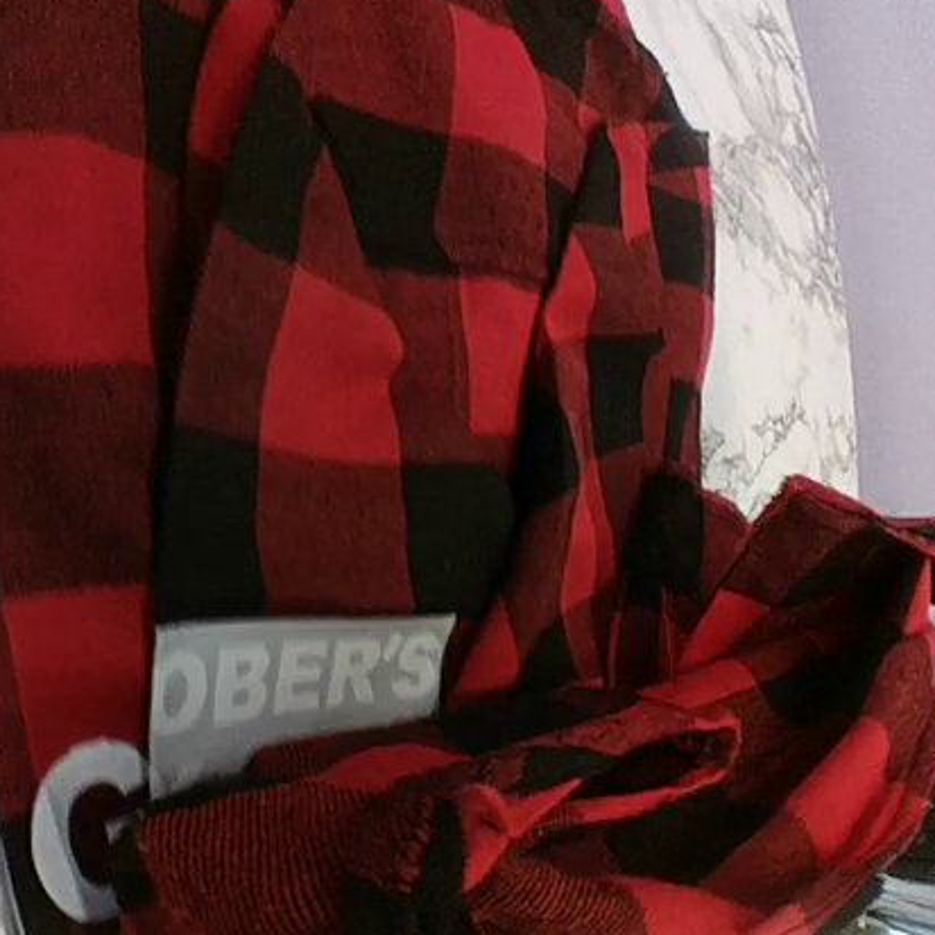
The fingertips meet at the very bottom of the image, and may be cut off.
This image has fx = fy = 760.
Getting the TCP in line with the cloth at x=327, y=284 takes 16 millimeters to the left and 70 millimeters up.
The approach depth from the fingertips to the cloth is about 90 millimeters.
